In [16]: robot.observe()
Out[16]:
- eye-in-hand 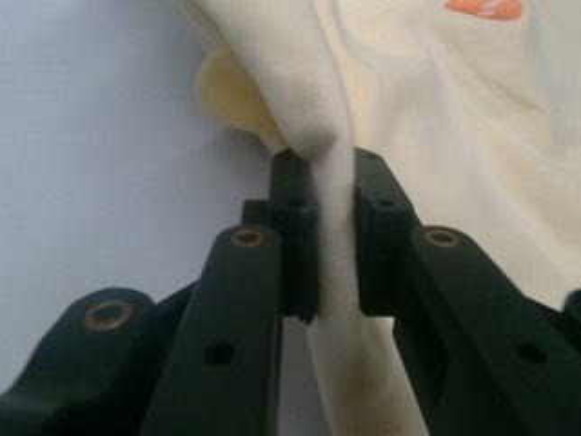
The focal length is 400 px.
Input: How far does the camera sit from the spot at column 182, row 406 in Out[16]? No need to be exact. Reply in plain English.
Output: It's roughly 5 cm from the lens.
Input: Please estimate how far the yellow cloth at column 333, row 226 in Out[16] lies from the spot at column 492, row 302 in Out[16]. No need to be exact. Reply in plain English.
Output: Somewhere around 4 cm.
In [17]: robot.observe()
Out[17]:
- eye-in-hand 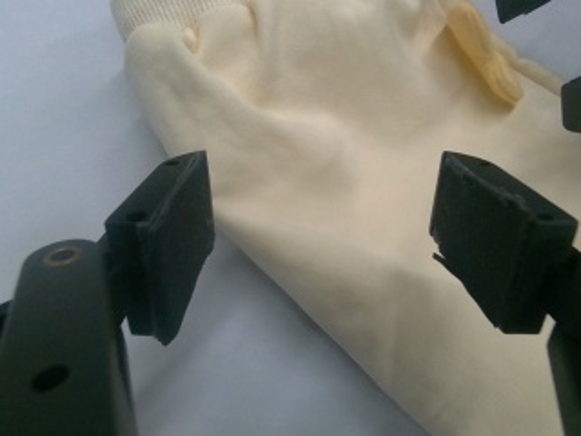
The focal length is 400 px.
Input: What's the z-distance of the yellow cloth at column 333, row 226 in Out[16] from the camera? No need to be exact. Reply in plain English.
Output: That's 10 cm.
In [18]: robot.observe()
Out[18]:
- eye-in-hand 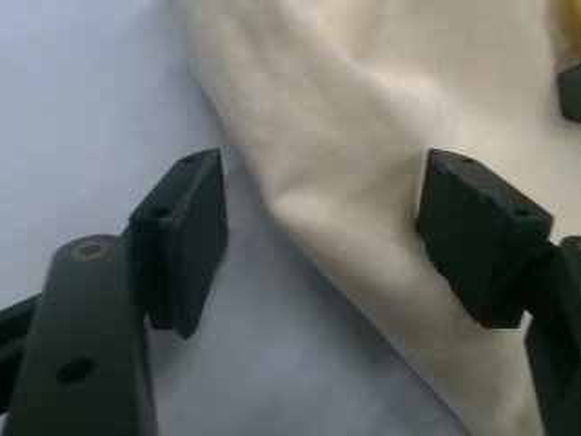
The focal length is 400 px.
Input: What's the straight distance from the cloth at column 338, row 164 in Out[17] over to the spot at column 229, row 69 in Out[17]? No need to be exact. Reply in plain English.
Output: Best guess: 5 cm.
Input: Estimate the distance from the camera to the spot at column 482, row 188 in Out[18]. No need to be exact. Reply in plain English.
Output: Maybe 8 cm.
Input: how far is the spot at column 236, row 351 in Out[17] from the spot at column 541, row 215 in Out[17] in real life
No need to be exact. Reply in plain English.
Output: My estimate is 10 cm.
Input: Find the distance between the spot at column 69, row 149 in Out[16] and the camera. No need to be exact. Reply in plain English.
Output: The spot at column 69, row 149 in Out[16] sits about 12 cm away.
